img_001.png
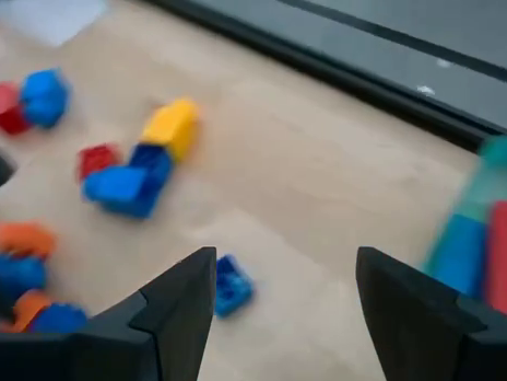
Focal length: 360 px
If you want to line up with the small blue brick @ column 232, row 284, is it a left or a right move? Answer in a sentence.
Aligning the TCP with the small blue brick @ column 232, row 284 requires a shift to the left.
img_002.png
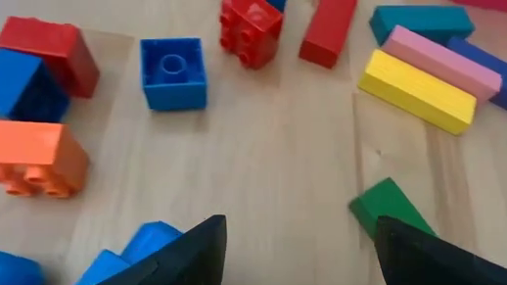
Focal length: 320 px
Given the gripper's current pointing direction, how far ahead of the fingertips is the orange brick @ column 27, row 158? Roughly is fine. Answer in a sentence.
The gripper's remaining advance to be level with the orange brick @ column 27, row 158 is 2 centimetres.
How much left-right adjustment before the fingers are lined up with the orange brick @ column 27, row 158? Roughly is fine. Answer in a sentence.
Laterally, the orange brick @ column 27, row 158 lies away from the gripper tips by 11 centimetres to the left.
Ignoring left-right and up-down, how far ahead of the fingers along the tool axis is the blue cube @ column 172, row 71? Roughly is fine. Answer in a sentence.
Projected onto the approach axis, the distance from the fingertips to the blue cube @ column 172, row 71 comes to 9 centimetres.
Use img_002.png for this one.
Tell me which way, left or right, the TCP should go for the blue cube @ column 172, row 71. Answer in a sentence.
To center on the blue cube @ column 172, row 71, the arm must translate left.
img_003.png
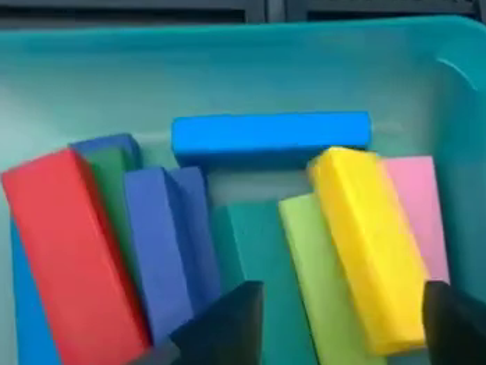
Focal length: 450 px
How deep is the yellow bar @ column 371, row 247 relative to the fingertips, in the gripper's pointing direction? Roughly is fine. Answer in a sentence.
Moving straight along its axis, the tool tip reaches the level of the yellow bar @ column 371, row 247 after 5 centimetres.
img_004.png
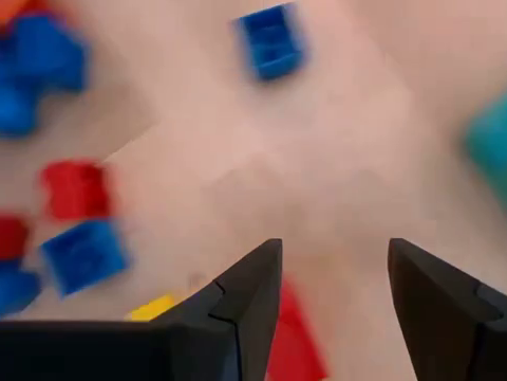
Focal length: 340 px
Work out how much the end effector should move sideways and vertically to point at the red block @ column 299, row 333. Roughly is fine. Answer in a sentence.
For a straight-on approach to the red block @ column 299, row 333, shift the end effector 1 centimetre to the left and 8 centimetres down.
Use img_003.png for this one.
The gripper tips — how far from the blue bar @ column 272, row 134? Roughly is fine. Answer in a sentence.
The distance from the fingertips to the blue bar @ column 272, row 134 is 8 centimetres.
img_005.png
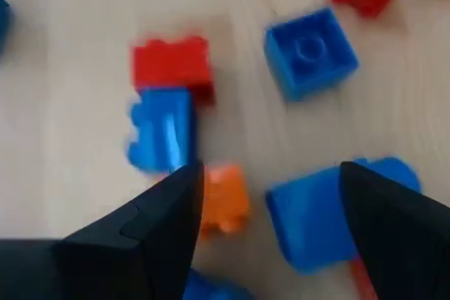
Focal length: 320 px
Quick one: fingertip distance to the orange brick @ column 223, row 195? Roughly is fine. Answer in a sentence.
The gap between the jaw tips and the orange brick @ column 223, row 195 is about 2 centimetres.
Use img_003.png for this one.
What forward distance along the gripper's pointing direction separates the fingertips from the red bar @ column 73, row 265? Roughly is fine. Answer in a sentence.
The along-axis distance from the fingertips to the red bar @ column 73, row 265 works out to 3 centimetres.
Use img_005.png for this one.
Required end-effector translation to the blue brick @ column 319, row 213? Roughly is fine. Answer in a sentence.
Along the gripper's own axes, the blue brick @ column 319, row 213 is offset from the fingertips by 2 centimetres to the right, 1 centimetre down and 0 centimetres forward.
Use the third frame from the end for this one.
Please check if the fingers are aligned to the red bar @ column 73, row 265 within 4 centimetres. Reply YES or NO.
NO
